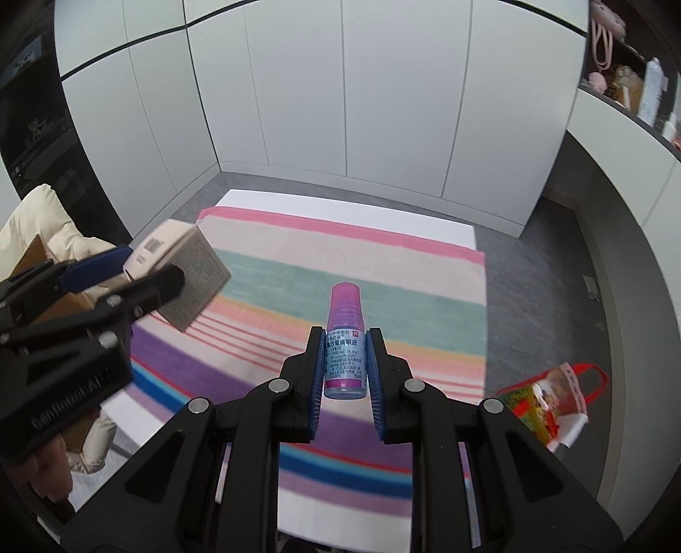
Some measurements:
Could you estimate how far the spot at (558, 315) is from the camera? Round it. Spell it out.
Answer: Eighty centimetres
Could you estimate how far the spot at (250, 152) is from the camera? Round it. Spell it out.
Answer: One hundred thirty-three centimetres
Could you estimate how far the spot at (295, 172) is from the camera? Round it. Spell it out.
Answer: One hundred thirty-three centimetres
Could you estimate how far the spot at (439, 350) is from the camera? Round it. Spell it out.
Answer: Thirty-one centimetres
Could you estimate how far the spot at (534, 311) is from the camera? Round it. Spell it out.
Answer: Eighty-two centimetres
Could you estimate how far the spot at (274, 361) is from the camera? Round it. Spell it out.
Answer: Thirty-one centimetres
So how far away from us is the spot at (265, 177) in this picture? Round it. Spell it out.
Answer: One hundred forty-three centimetres
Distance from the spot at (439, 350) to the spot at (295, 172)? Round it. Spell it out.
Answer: One hundred twenty-five centimetres
